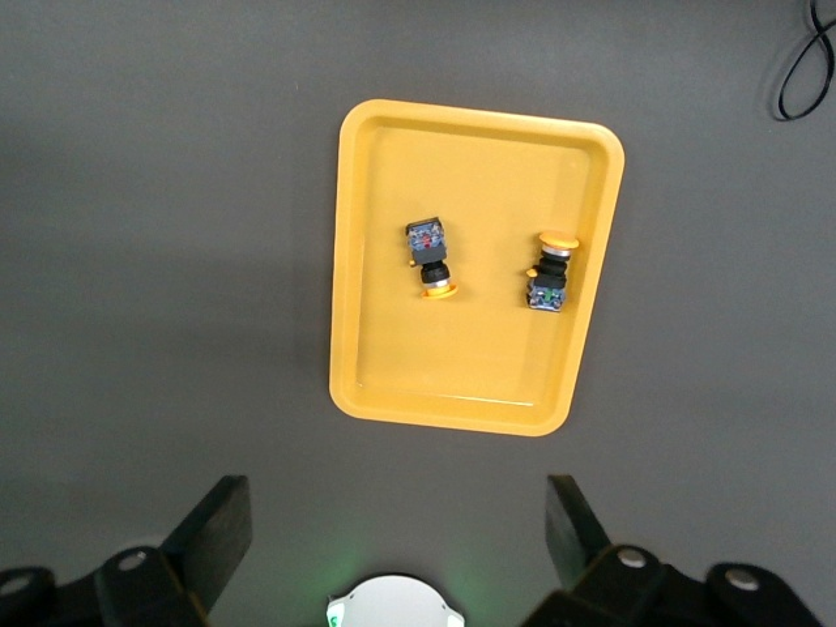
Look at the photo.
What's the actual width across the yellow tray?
approx. 266 millimetres
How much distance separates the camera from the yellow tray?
approx. 572 millimetres
